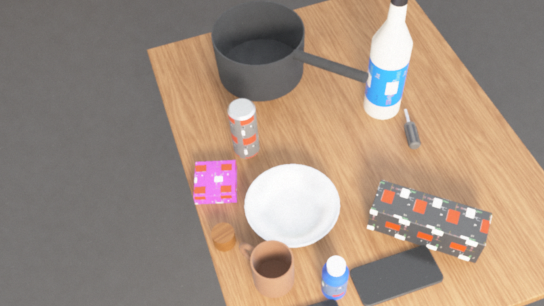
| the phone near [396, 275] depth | 40 inches |
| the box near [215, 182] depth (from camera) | 44 inches |
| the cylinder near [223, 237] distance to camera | 41 inches |
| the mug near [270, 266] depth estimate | 41 inches |
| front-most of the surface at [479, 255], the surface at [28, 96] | the surface at [479, 255] |
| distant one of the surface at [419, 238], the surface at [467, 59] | the surface at [467, 59] |
